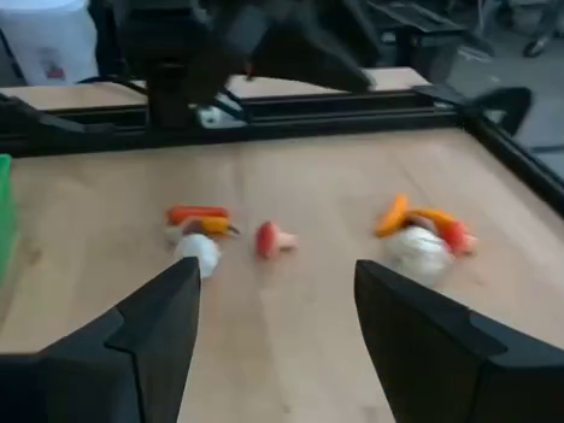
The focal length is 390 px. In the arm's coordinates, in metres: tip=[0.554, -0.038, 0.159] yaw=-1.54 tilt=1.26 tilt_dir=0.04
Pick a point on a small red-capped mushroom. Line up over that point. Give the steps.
Small red-capped mushroom: at (277, 241)
Spot straight below the gripper: below the image
Offset right in the image ~ 0.014 m
Offset up in the image ~ 0.162 m
Image right, in the arm's axes = (cos(yaw), sin(yaw)) = (cos(-1.54), sin(-1.54)) = (0.031, -1.000)
Image up, in the arm's axes = (-sin(yaw), cos(yaw)) = (1.000, 0.031)
Move = offset right * image right + offset up * image up = 0.014 * (0.031, -1.000) + 0.162 * (1.000, 0.031) = (0.162, -0.009) m
Goal = tip + move = (0.554, -0.038) + (0.162, -0.009) = (0.716, -0.047) m
Length of the move = sqrt(0.162**2 + (-0.009)**2) = 0.162 m
Lined up before moving (within 0.02 m)? 0.162 >= 0.02, so no
